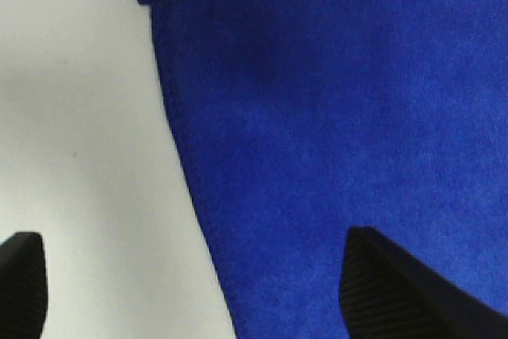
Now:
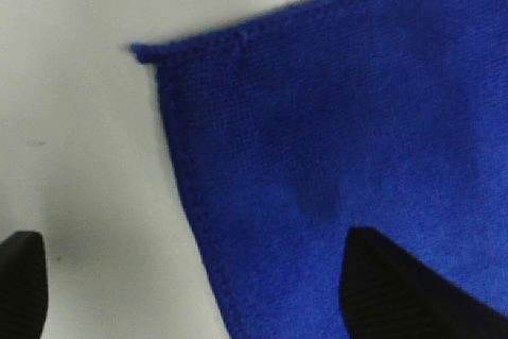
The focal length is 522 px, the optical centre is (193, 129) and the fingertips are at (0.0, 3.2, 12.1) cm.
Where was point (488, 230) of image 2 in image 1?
[400, 154]
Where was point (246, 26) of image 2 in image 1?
out of view
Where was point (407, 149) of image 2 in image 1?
[335, 83]
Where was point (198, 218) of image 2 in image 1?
[179, 128]
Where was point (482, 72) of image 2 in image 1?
[390, 27]
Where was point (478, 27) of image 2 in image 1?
out of view
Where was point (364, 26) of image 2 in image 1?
out of view
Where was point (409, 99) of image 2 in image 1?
[337, 44]
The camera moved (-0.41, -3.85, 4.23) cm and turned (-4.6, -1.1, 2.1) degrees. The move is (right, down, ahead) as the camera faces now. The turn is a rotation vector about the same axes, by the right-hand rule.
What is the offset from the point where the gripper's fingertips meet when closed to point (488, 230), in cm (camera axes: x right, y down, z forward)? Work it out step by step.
Match in image 1: (400, 154)
Lens distortion: small
With the camera's turn undone = (400, 154) rotated by (4.6, 1.1, -2.1) degrees = (412, 104)
Disparity in y = 104 − 230 = -126 px
Pixels from centre = 104 − 129 = -25 px
Depth = (focal length × move down − pixels from centre × move ahead) / disparity = (522 × (-3.85) − (-25) × 4.23) / (-126) = (-2009.7 − (-105.75)) / (-126) = -1903.95 / (-126) = 15.1 cm
Right of the camera = (x − centre x) × depth / focal length = (488 − 193) × 15.1 / 522 = 8.5 cm
Down from the camera = (y − centre y) × depth / focal length = (230 − 129) × 15.1 / 522 = 2.9 cm
From the fingertips = (right, down, depth) − fingertips = (8.5, 2.9, 15.1) − (0.0, 3.2, 12.1) = (8.5, -0.3, 3.0) cm
If I closed now, would that point be between the fingertips? no
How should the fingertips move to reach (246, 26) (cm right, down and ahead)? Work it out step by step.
Match in image 1: out of view, so can't triangulate
Estimated depth ≈ 12.5 cm
Right of the camera = (x − centre x) × depth / focal length = (246 − 193) × 12.5 / 522 = 1.3 cm
Down from the camera = (y − centre y) × depth / focal length = (26 − 129) × 12.5 / 522 = -2.5 cm
From the fingertips = (right, down, depth) − fingertips = (1.3, -2.5, 12.5) − (0.0, 3.2, 12.1) = (1.3, -5.7, 0.4) cm
If I closed now, would that point be between the fingertips? no
